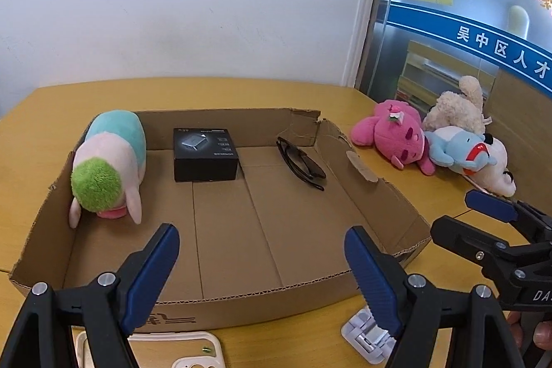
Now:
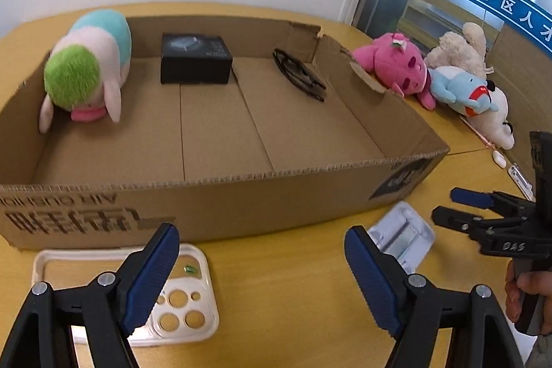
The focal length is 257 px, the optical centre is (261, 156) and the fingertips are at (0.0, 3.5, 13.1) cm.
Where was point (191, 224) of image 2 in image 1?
[206, 317]
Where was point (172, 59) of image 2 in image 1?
[183, 160]
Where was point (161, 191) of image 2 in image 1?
[184, 304]
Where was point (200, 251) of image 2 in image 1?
[214, 336]
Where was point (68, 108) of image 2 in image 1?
[94, 211]
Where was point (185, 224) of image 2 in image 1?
[201, 318]
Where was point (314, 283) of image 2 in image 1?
[316, 356]
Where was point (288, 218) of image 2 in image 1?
[288, 310]
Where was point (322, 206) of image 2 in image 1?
[317, 299]
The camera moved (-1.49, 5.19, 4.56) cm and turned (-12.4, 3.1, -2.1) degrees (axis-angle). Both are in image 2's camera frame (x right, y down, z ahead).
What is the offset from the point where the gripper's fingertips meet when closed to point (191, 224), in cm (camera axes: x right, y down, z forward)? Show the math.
Match in image 1: (206, 317)
Lens distortion: too large to triangulate
Depth by eye ≈ 16.5 cm
Right of the camera ≈ -4.8 cm
Down from the camera ≈ 4.6 cm
Offset = (right, down, depth) − fingertips = (-4.8, 4.6, 16.5) − (0.0, 3.5, 13.1) = (-4.8, 1.1, 3.4) cm
Between the fingers? no
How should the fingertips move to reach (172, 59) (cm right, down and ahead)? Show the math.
Match in image 1: (183, 160)
Lens distortion: too large to triangulate
Depth by eye ≈ 30.8 cm
Right of the camera ≈ -11.8 cm
Down from the camera ≈ -12.8 cm
Offset = (right, down, depth) − fingertips = (-11.8, -12.8, 30.8) − (0.0, 3.5, 13.1) = (-11.8, -16.3, 17.7) cm
Between the fingers? no
